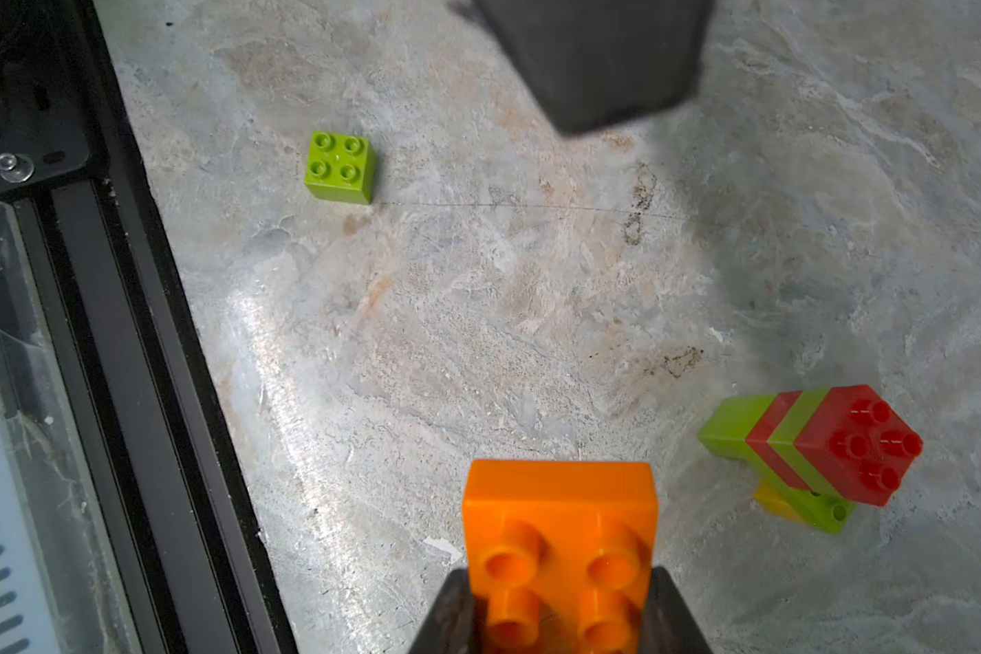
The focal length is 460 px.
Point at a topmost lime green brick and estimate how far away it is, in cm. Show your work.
Location: (339, 172)
Edges: (307, 163), (373, 171)
Size in pixels = sqrt((373 - 307)^2 + (171 - 163)^2) = 66 px
Real size ≈ 3.6 cm
Distance from the camera = focal length * real size / size in pixels = 460 * 3.6 / 66 = 25.1 cm
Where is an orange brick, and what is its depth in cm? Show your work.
Location: (559, 521)
Edges: (479, 599), (644, 603)
Size in pixels = sqrt((644 - 479)^2 + (603 - 599)^2) = 165 px
Real size ≈ 2.7 cm
Distance from the camera = focal length * real size / size in pixels = 460 * 2.7 / 165 = 7.5 cm
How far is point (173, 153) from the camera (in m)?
0.273
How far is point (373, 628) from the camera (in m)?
0.248
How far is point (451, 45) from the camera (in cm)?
30.7
